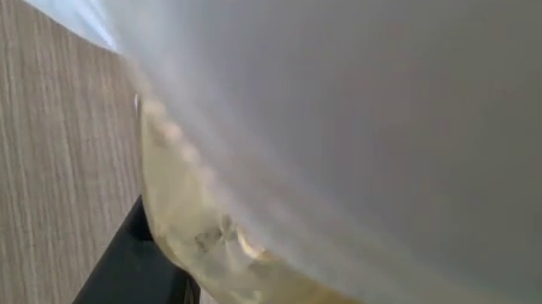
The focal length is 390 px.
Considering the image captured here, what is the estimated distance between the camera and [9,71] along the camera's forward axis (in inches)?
9.23

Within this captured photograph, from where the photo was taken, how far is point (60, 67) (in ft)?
0.815

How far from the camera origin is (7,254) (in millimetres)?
213

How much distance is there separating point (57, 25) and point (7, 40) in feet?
0.098

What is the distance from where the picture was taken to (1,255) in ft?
0.696

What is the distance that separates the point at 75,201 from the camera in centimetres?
23.5

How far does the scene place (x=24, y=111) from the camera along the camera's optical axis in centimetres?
23.3

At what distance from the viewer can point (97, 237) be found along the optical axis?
9.29 inches

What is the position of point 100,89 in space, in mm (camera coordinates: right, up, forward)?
(-112, 41, 257)

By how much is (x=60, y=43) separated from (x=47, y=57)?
1.2 centimetres

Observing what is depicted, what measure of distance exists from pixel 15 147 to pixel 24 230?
4.8 centimetres

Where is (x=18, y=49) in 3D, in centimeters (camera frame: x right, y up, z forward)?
(-15.5, 6.3, 24.0)

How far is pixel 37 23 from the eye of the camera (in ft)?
0.814

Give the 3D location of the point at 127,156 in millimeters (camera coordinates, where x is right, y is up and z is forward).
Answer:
(-93, -3, 256)

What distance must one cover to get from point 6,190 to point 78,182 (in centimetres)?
3.7

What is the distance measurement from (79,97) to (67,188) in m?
0.058

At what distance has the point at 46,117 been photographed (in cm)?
23.8
